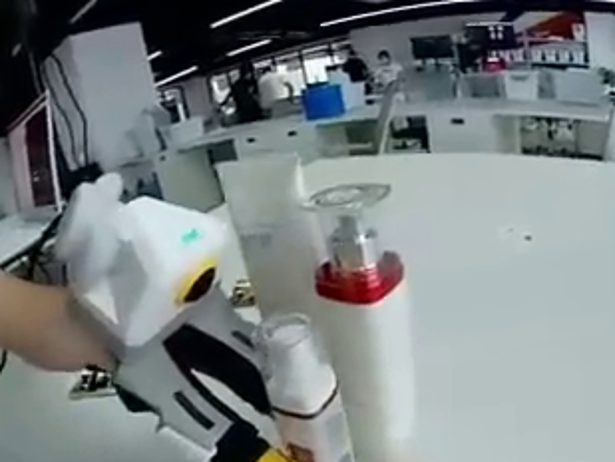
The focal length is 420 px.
the spot at <494, 237> z-depth: 52.8 centimetres
depth offset the spot at <458, 387> relative to the spot at <28, 311>: 8.1 centimetres
the tall red-collared bottle at pixel <365, 339> depth from viewpoint: 19.9 centimetres
the spot at <424, 58> rearward offset from the spot at <343, 265>: 456.9 centimetres
estimated depth of the spot at <319, 291>: 20.9 centimetres
Distance (the spot at <319, 291>, the tall red-collared bottle at pixel <365, 339>): 3.3 centimetres
the spot at <231, 206> z distance from camera: 24.6 centimetres
